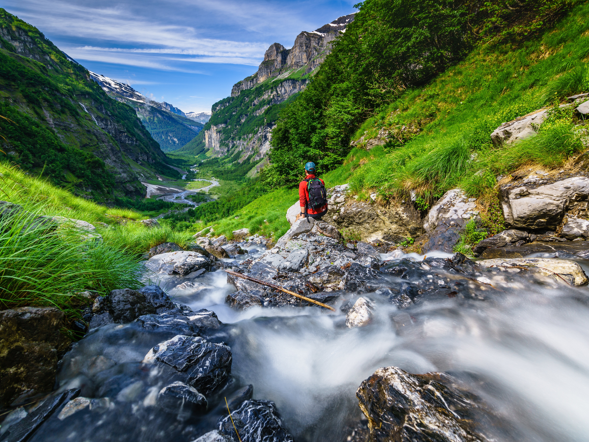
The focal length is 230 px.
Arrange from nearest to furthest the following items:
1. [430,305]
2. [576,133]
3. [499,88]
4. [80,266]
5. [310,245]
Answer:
[80,266]
[430,305]
[576,133]
[310,245]
[499,88]

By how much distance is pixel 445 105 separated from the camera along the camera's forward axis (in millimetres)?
12033

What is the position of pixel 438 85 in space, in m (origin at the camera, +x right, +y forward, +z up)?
(7.98, 13.20, 7.60)

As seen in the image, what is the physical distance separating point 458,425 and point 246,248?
38.5 feet

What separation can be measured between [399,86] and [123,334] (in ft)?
62.7

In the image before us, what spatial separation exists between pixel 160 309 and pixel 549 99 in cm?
1168

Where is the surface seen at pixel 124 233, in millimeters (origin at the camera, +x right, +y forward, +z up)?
(-6288, 8130, -464)

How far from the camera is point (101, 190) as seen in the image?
62.4 m

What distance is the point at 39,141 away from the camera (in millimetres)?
52823

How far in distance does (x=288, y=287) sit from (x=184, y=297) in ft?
9.00

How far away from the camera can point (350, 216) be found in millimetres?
9704

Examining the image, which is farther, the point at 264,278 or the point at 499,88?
the point at 499,88

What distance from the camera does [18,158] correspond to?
42375 millimetres

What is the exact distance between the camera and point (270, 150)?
84.2 ft

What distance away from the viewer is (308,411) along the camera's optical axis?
9.98 feet

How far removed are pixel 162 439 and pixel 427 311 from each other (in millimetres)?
4254

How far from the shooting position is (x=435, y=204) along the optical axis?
7.70 meters

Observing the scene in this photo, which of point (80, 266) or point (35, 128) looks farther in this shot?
point (35, 128)

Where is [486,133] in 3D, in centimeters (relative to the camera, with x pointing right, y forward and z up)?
(606, 757, 278)

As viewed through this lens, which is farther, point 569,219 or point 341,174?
point 341,174

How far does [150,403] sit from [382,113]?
17276mm

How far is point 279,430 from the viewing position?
101 inches

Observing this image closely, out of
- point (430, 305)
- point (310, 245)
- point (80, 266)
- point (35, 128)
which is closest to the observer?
point (80, 266)
